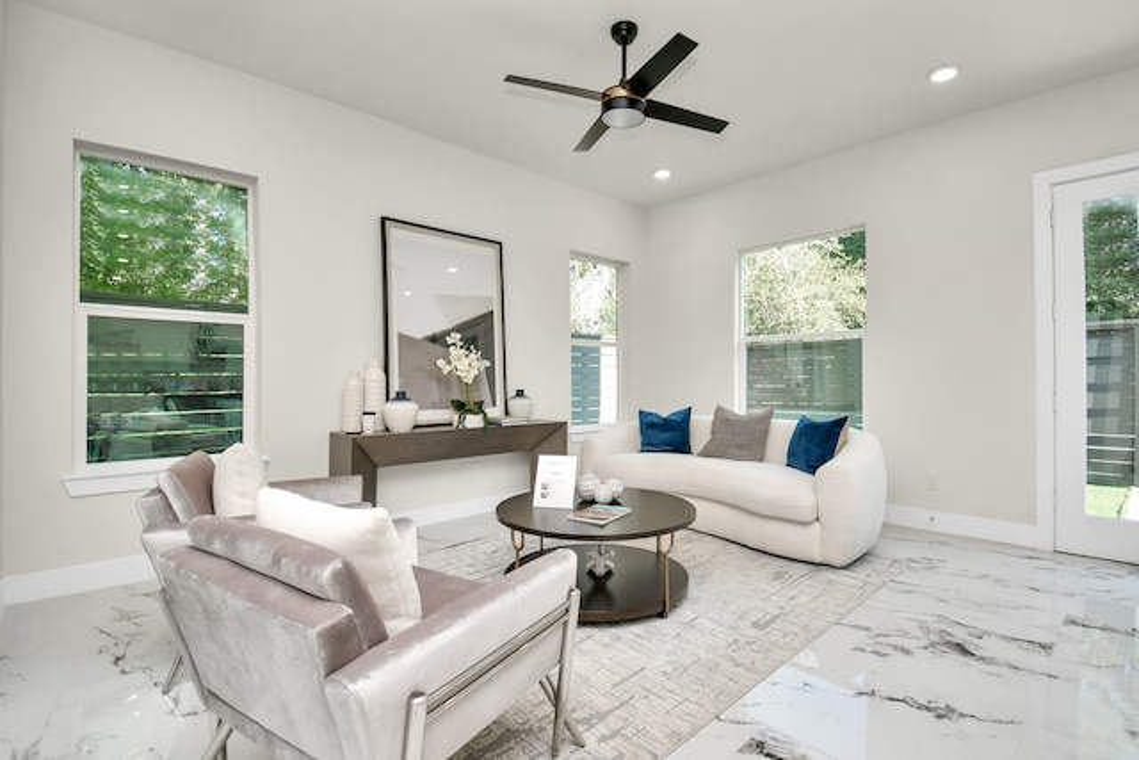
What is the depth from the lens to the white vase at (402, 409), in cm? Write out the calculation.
Edges: (400, 390), (400, 433)
Actual size across the line of sight ≈ 28.5 cm
Size in the image = 433 - 390 = 43 px
Focal length ≈ 560 px
Depth = focal length · actual size / size in the image = 560 · 28.5 / 43 = 371.2 cm
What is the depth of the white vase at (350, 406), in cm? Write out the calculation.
Edges: (353, 372), (350, 433)
Actual size across the line of sight ≈ 40.4 cm
Size in the image = √((353 - 350)² + (433 - 372)²) = 61 px
Depth = focal length · actual size / size in the image = 560 · 40.4 / 61 = 370.9 cm
